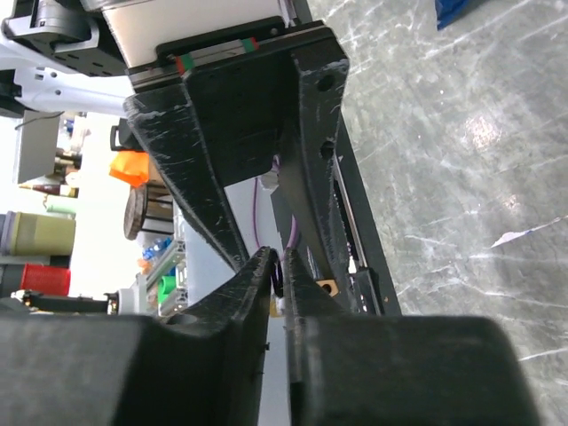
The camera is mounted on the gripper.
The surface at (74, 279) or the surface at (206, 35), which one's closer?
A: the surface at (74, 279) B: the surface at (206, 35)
B
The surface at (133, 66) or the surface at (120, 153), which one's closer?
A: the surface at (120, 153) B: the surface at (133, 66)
B
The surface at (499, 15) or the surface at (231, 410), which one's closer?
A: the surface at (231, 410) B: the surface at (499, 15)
A
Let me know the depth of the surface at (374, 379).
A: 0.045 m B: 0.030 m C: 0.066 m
B
